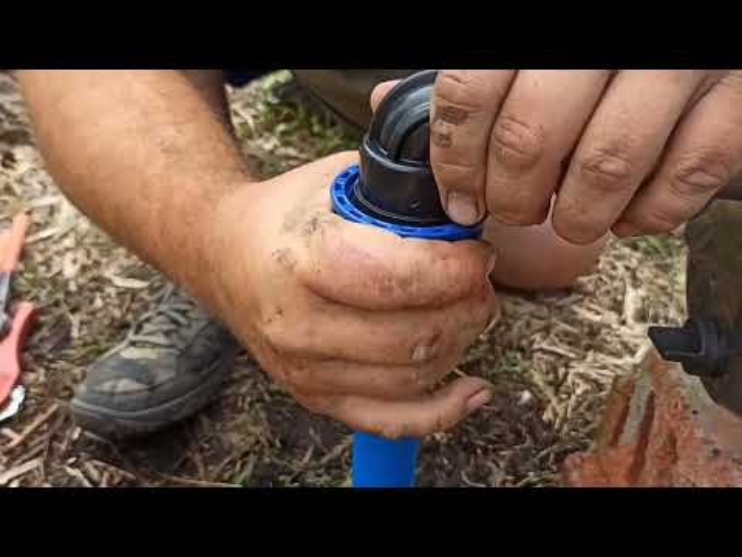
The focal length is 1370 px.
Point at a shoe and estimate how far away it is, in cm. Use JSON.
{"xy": [156, 372], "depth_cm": 102.9}
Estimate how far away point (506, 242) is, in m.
1.080
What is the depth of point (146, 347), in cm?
104.5
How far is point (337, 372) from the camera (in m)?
0.732
